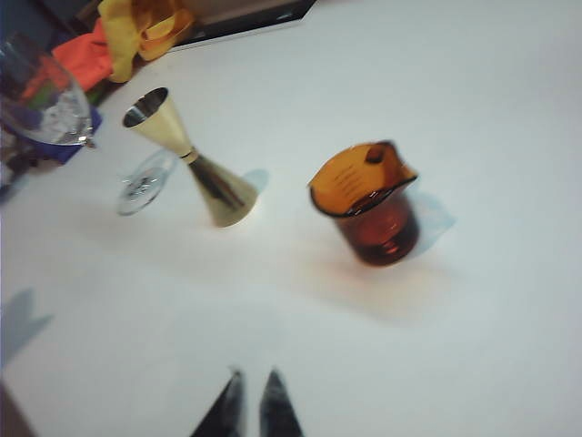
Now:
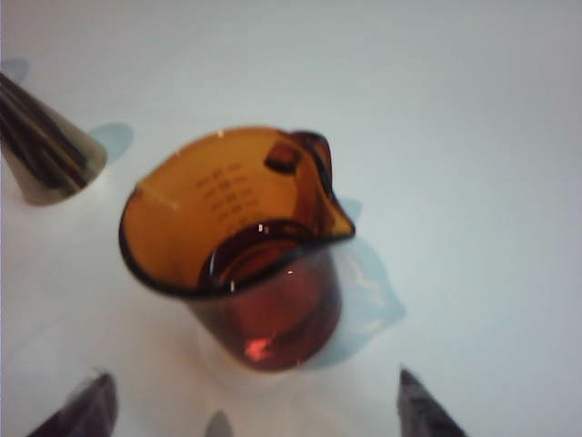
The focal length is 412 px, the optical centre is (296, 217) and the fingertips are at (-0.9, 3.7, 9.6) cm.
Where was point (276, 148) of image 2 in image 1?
[370, 152]
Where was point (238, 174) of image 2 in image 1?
[352, 170]
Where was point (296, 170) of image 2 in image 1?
[381, 160]
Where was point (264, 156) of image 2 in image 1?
[364, 158]
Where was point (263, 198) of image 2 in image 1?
[366, 180]
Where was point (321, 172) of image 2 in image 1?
[396, 155]
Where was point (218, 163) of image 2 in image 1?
[343, 166]
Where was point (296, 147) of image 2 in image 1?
[381, 147]
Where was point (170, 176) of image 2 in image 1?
[323, 177]
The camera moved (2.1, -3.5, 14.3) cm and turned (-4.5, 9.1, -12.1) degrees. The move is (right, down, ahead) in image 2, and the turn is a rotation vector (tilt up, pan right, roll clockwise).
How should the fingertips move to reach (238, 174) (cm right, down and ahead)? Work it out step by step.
Match in image 1: (352, 170)
Lens distortion: small
With the camera's turn undone = (352, 170) rotated by (4.5, -9.1, 12.1) degrees = (299, 144)
Disparity in x = 299 - 238 = 61 px
Pixels from centre = 299 - 296 = 3 px
Depth = (focal length × move right - pixels from centre × move ahead) / disparity = (412 × 2.1 - 3 × 14.3) / 61 = (865.2 - 42.9) / 61 = 822.3 / 61 = 13.5 cm
Right of the camera = (x - centre x) × depth / focal length = (238 - 296) × 13.5 / 412 = -1.9 cm
Down from the camera = (y - centre y) × depth / focal length = (174 - 217) × 13.5 / 412 = -1.4 cm
Offset = (right, down, depth) - fingertips = (-1.9, -1.4, 13.5) - (-0.9, 3.7, 9.6) = (-1.0, -5.1, 3.9) cm
Is that point where the fingertips would close? no
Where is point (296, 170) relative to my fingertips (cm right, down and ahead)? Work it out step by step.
Match in image 1: (381, 160)
Lens distortion: small, but the parallax is too slight for a reliable depth
Depth ≈ 13.4 cm
Right of the camera = (x - centre x) × depth / focal length = (296 - 296) × 13.4 / 412 = 0.0 cm
Down from the camera = (y - centre y) × depth / focal length = (170 - 217) × 13.4 / 412 = -1.5 cm
Offset = (right, down, depth) - fingertips = (0.0, -1.5, 13.4) - (-0.9, 3.7, 9.6) = (0.9, -5.2, 3.8) cm
Is that point where the fingertips would close? no
